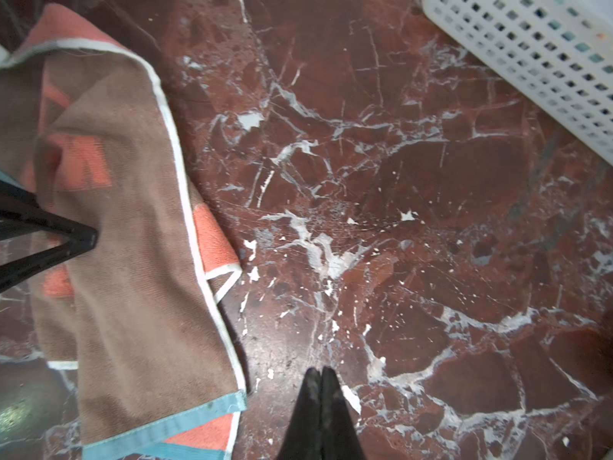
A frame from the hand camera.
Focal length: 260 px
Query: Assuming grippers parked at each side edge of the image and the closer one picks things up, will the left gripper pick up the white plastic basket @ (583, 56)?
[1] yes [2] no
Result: [2]
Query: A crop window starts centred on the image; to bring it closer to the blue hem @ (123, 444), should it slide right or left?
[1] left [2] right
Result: [1]
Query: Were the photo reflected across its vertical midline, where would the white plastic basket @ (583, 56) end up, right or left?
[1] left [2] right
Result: [1]
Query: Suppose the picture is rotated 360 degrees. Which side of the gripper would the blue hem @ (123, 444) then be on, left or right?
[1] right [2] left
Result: [2]
